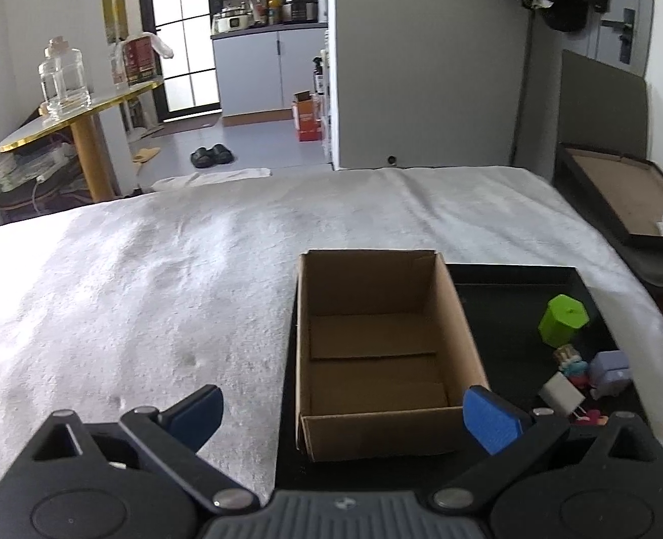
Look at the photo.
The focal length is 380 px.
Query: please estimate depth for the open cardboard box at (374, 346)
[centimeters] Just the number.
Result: 38
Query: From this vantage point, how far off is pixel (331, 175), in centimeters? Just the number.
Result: 76
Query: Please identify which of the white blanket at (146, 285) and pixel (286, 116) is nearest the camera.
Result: white blanket at (146, 285)
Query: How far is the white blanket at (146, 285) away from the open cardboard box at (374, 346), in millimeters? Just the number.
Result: 344
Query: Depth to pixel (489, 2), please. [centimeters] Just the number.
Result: 117
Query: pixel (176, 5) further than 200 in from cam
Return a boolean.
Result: False
